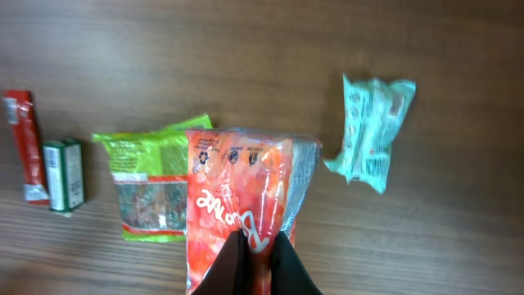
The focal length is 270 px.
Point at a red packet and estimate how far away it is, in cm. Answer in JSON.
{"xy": [17, 97], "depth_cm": 33.8}
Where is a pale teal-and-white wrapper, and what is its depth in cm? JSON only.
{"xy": [377, 101], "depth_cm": 28.8}
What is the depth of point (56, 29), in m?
0.32
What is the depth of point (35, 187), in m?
0.36
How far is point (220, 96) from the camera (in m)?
0.33
